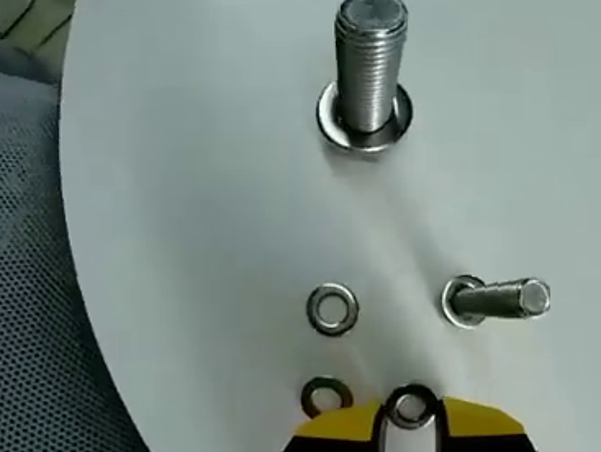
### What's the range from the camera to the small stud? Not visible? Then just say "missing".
It's roughly 7.7 centimetres from the lens.

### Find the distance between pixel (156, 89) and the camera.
Roughly 16.7 centimetres.

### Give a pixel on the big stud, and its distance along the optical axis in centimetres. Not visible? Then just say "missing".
(369, 79), 9.6 centimetres

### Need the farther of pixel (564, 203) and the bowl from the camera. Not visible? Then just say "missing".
missing

